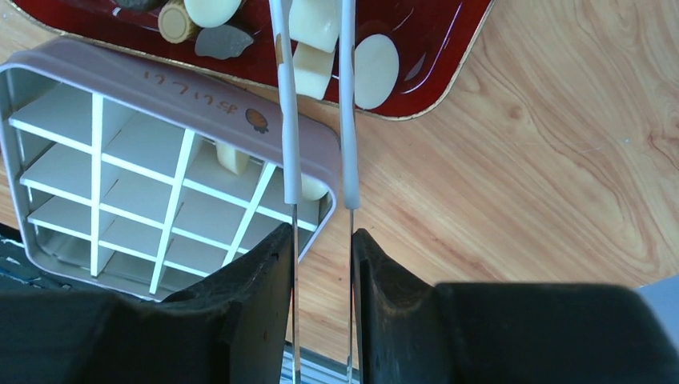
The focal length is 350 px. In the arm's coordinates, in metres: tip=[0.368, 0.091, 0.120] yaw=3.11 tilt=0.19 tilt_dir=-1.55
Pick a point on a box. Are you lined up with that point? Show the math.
Box: pixel (200, 88)
Spot straight below the gripper: (330, 118)
Offset right in the picture: about -0.074 m
Offset up in the picture: about 0.029 m
Picture right, in the arm's axes = (cos(yaw), sin(yaw)) = (cos(3.11), sin(3.11)) = (-1.000, 0.032)
Picture up, in the arm's axes = (-sin(yaw), cos(yaw)) = (-0.032, -1.000)
Move = offset right * picture right + offset up * picture up = -0.074 * (-1.000, 0.032) + 0.029 * (-0.032, -1.000) = (0.073, -0.031) m
Target = tip + move = (0.368, 0.091) + (0.073, -0.031) = (0.441, 0.060) m
Distance to move = sqrt(0.073^2 + (-0.031)^2) = 0.079 m
Lined up (within 0.02 m)? 0.079 >= 0.02, so no
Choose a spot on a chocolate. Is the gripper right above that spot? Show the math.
Chocolate: pixel (375, 70)
Spot straight below the gripper: (330, 118)
Offset right in the picture: about 0.027 m
Offset up in the picture: about 0.040 m
Picture right, in the arm's axes = (cos(yaw), sin(yaw)) = (cos(3.11), sin(3.11)) = (-1.000, 0.032)
Picture up, in the arm's axes = (-sin(yaw), cos(yaw)) = (-0.032, -1.000)
Move = offset right * picture right + offset up * picture up = 0.027 * (-1.000, 0.032) + 0.040 * (-0.032, -1.000) = (-0.028, -0.039) m
Target = tip + move = (0.368, 0.091) + (-0.028, -0.039) = (0.340, 0.052) m
Distance to move = sqrt((-0.028)^2 + (-0.039)^2) = 0.048 m
Lined up (within 0.02 m)? 0.048 >= 0.02, so no
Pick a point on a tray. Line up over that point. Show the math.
Tray: pixel (447, 55)
Spot straight below the gripper: (330, 118)
Offset right in the picture: about 0.069 m
Offset up in the picture: about 0.044 m
Picture right, in the arm's axes = (cos(yaw), sin(yaw)) = (cos(3.11), sin(3.11)) = (-1.000, 0.032)
Picture up, in the arm's axes = (-sin(yaw), cos(yaw)) = (-0.032, -1.000)
Move = offset right * picture right + offset up * picture up = 0.069 * (-1.000, 0.032) + 0.044 * (-0.032, -1.000) = (-0.070, -0.042) m
Target = tip + move = (0.368, 0.091) + (-0.070, -0.042) = (0.298, 0.049) m
Distance to move = sqrt((-0.070)^2 + (-0.042)^2) = 0.082 m
Lined up before the move (within 0.02 m)? 0.082 >= 0.02, so no
